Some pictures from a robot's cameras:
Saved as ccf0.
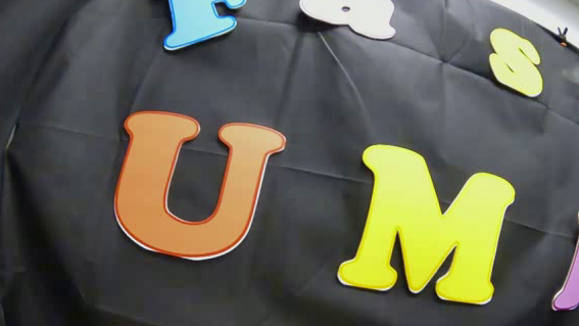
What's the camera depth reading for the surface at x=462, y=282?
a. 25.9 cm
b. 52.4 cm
b. 52.4 cm
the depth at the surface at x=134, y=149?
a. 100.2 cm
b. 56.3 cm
b. 56.3 cm
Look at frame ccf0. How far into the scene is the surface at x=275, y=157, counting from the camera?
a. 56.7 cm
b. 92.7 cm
a. 56.7 cm
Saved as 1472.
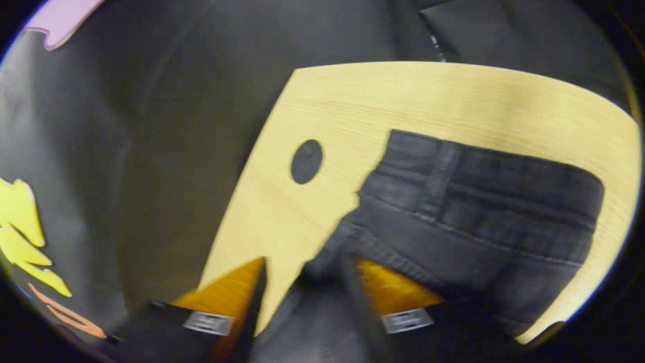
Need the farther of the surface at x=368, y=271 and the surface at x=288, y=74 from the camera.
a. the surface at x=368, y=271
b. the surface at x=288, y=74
b. the surface at x=288, y=74
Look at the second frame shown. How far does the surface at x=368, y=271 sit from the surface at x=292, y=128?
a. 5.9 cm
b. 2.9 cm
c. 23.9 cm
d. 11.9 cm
c. 23.9 cm
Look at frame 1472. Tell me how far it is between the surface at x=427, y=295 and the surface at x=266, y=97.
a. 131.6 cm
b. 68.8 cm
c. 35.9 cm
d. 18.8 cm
c. 35.9 cm
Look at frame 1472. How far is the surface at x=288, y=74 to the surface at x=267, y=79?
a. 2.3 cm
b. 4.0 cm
b. 4.0 cm
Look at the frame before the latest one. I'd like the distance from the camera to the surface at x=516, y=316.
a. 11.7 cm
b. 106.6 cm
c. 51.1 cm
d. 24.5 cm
c. 51.1 cm
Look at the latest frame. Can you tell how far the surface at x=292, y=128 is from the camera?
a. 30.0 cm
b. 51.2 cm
a. 30.0 cm
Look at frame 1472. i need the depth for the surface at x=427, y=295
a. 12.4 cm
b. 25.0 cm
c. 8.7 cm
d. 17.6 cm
c. 8.7 cm
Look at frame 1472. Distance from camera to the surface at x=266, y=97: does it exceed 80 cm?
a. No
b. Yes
a. No
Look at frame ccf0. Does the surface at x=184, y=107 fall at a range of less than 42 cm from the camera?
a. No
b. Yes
a. No
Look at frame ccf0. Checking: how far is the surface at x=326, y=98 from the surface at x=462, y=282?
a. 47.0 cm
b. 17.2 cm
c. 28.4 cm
a. 47.0 cm
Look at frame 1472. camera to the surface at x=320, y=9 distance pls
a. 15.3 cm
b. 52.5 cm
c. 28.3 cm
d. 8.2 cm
c. 28.3 cm
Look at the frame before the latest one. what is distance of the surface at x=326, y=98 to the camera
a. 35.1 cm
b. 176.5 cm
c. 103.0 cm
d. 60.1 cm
d. 60.1 cm
